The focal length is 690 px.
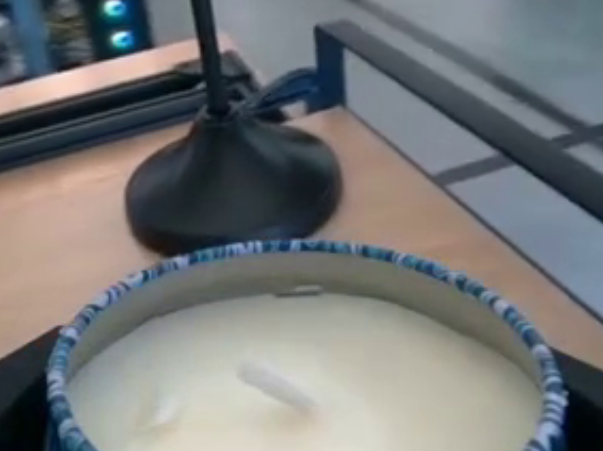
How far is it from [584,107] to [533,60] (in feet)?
1.247

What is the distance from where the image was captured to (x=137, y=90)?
62.1 centimetres

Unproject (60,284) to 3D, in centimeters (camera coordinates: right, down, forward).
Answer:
(-6.9, 1.7, 19.3)

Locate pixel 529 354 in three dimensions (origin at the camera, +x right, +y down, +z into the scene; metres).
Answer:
(0.028, 0.016, 0.090)

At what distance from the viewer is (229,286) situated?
0.101 meters

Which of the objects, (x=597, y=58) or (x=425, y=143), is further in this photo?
(x=597, y=58)

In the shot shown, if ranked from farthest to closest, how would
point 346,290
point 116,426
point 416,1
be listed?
point 416,1, point 346,290, point 116,426

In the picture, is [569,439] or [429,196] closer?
[569,439]

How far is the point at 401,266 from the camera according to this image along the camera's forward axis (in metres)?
0.100

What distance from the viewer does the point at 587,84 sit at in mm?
2403

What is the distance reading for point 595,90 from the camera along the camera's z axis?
236.9cm

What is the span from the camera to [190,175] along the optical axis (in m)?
0.204

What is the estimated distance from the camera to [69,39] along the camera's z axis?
264.4 centimetres

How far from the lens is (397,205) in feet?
0.688

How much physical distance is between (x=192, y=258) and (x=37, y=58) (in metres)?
1.869

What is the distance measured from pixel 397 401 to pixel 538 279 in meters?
0.102

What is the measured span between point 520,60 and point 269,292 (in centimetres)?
268.5

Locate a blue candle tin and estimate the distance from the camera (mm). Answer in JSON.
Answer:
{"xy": [303, 426], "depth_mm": 82}
